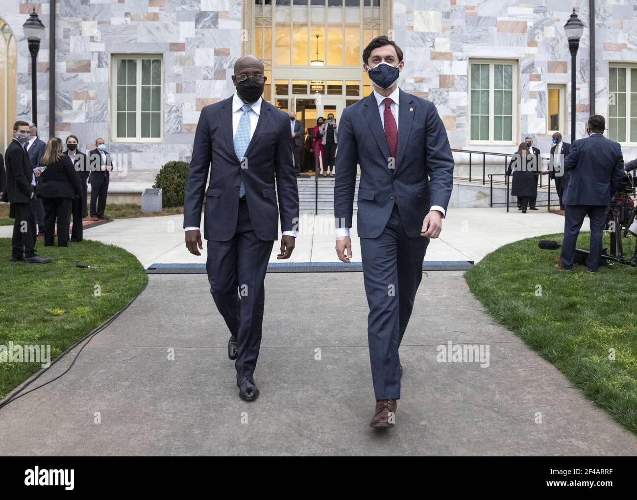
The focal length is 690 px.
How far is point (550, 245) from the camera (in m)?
10.203
